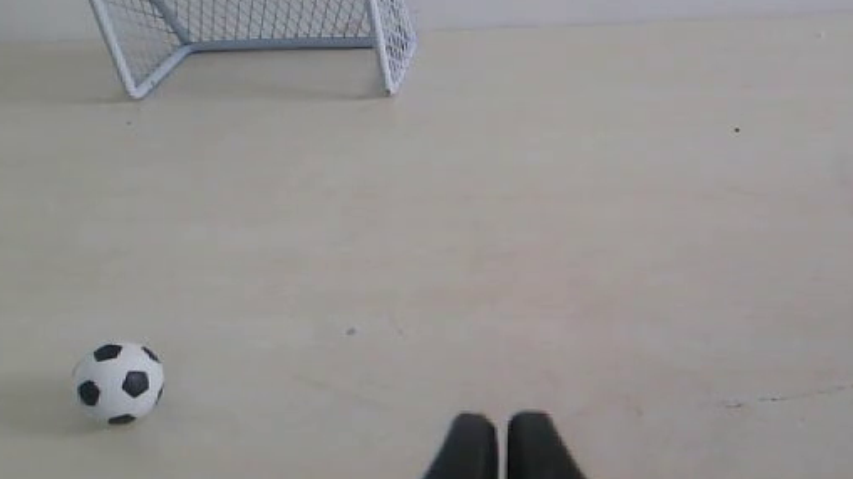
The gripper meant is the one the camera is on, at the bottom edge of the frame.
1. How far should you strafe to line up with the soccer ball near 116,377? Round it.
0.16 m left
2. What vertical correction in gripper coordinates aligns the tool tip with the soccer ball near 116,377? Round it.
0.09 m down
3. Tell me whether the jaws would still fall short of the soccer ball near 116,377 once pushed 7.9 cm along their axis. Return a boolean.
true
